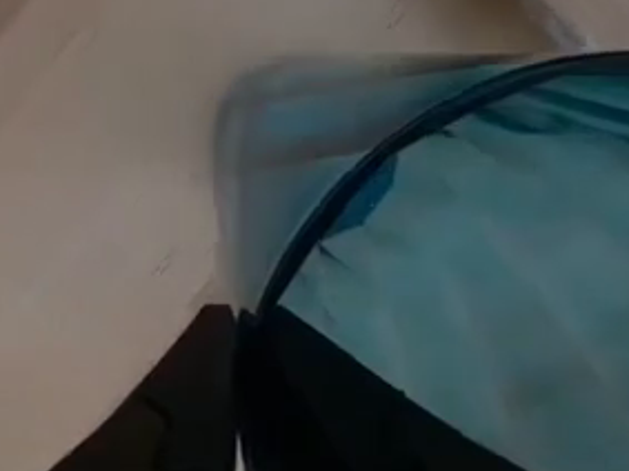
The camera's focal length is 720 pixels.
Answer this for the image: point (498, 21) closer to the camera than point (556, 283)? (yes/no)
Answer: No
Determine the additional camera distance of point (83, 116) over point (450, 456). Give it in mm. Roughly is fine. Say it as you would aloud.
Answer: One hundred sixty-six millimetres
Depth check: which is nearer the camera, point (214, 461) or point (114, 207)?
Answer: Point (214, 461)
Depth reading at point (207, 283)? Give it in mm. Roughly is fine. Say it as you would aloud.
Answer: Two hundred sixty millimetres
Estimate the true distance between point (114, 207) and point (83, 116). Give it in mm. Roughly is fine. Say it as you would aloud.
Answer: Thirty-three millimetres
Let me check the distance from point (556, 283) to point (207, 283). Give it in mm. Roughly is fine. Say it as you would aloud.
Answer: One hundred forty millimetres
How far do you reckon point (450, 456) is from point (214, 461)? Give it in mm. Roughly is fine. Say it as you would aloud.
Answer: Twenty-one millimetres
